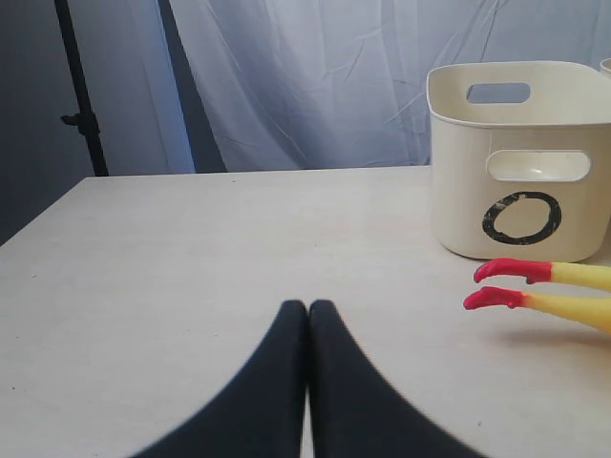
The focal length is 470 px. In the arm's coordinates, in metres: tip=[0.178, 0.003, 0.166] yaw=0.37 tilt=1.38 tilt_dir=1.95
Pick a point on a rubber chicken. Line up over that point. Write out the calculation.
Rubber chicken: pixel (588, 310)
Where the gripper would land: below the image
Offset right in the image ≈ 0.199 m
Offset up in the image ≈ 0.174 m
Image right, in the arm's axes = (cos(yaw), sin(yaw)) = (cos(0.37), sin(0.37)) = (0.932, 0.362)
Image up, in the arm's axes = (-sin(yaw), cos(yaw)) = (-0.362, 0.932)
Move = offset right * image right + offset up * image up = 0.199 * (0.932, 0.362) + 0.174 * (-0.362, 0.932) = (0.122, 0.234) m
Goal = tip + move = (0.178, 0.003) + (0.122, 0.234) = (0.300, 0.237) m
Length of the move = sqrt(0.122^2 + 0.234^2) = 0.264 m
Lined up before the move (within 0.02 m)? 0.264 >= 0.02, so no
